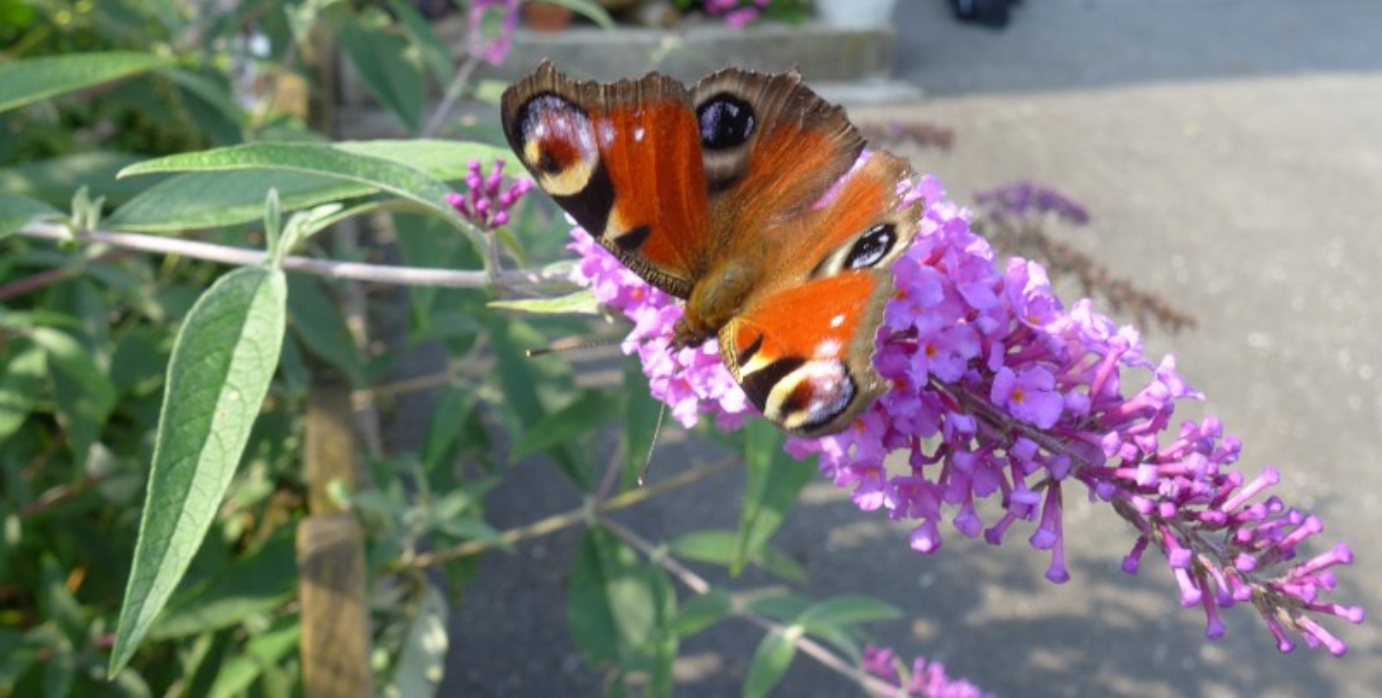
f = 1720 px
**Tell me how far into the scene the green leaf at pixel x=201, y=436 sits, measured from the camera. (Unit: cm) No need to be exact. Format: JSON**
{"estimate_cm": 21}

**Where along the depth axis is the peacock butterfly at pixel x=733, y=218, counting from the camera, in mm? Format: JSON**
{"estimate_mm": 216}

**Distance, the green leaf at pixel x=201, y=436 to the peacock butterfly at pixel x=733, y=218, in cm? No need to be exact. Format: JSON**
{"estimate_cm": 7}

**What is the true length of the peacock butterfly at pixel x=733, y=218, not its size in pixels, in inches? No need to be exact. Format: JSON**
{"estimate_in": 2}

